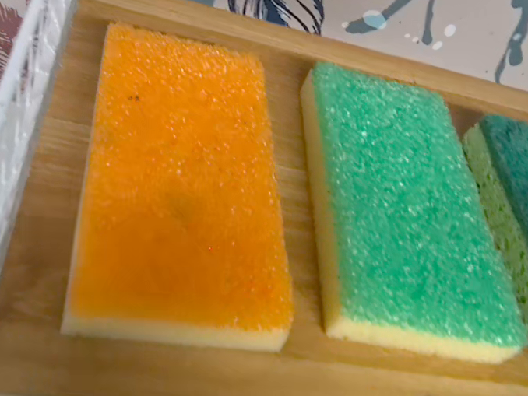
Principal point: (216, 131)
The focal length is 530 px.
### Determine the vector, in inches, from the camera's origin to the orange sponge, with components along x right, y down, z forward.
-0.4, 1.7, 6.3

